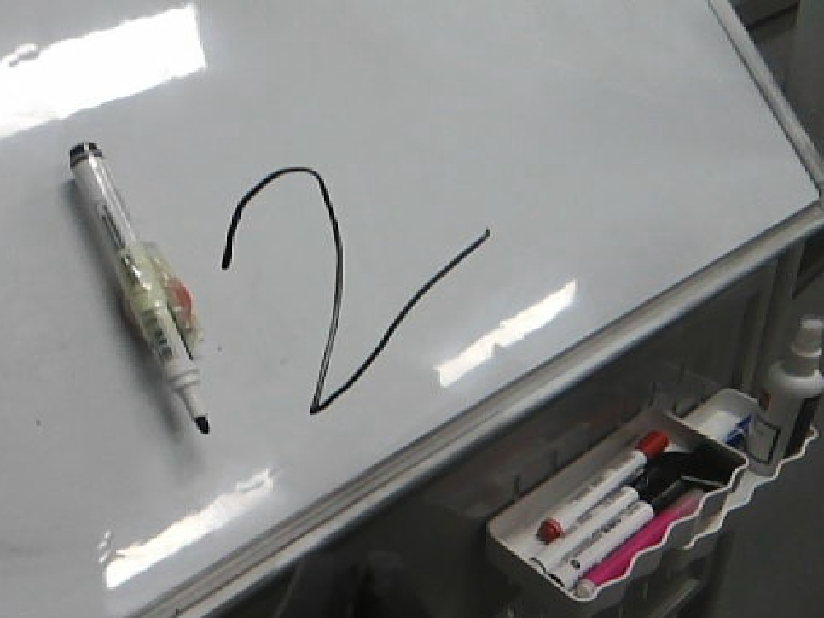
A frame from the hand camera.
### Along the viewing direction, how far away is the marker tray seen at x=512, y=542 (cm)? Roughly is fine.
approx. 56 cm

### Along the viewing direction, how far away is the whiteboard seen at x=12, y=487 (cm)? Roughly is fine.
approx. 33 cm

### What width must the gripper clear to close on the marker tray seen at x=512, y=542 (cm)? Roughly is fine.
approx. 9 cm

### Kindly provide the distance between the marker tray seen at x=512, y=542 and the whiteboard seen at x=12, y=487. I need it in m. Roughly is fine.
approx. 0.34 m

